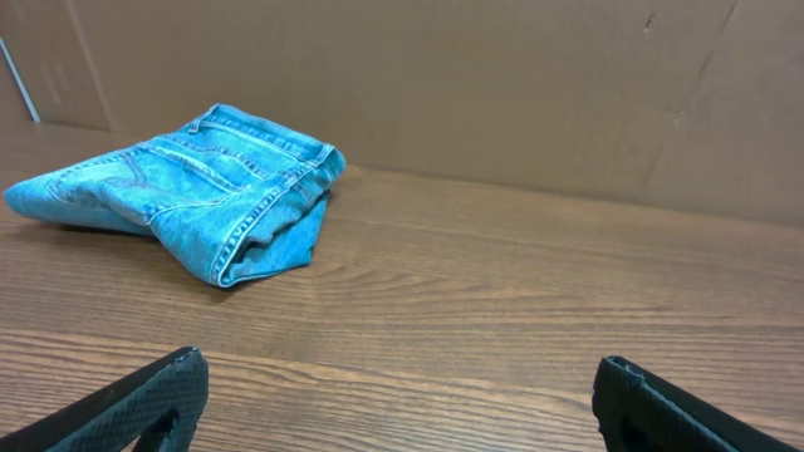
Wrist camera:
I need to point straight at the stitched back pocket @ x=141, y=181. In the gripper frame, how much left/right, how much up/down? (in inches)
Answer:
9.3 in to the left, then 2.0 in down
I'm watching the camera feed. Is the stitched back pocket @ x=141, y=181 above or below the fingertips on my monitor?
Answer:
above
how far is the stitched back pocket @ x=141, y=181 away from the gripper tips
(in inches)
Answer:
around 14.4 in
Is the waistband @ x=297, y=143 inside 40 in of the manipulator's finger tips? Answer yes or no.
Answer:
yes
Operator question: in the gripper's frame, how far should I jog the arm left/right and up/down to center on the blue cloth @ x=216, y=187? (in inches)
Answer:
7.2 in to the left, then 2.7 in down
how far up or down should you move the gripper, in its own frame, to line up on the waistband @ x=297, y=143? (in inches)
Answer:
2.0 in down
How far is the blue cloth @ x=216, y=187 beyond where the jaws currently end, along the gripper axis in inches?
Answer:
around 12.0 in
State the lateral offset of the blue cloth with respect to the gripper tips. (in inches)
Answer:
7.2 in to the left
